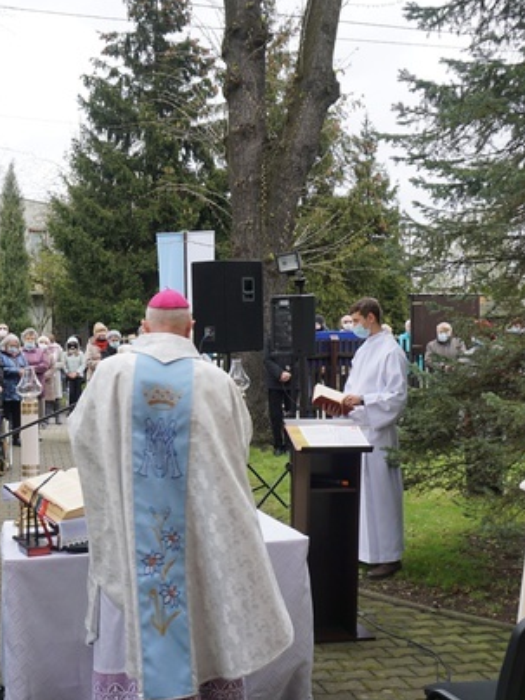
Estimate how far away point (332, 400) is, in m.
7.35
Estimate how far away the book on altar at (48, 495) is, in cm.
445.3
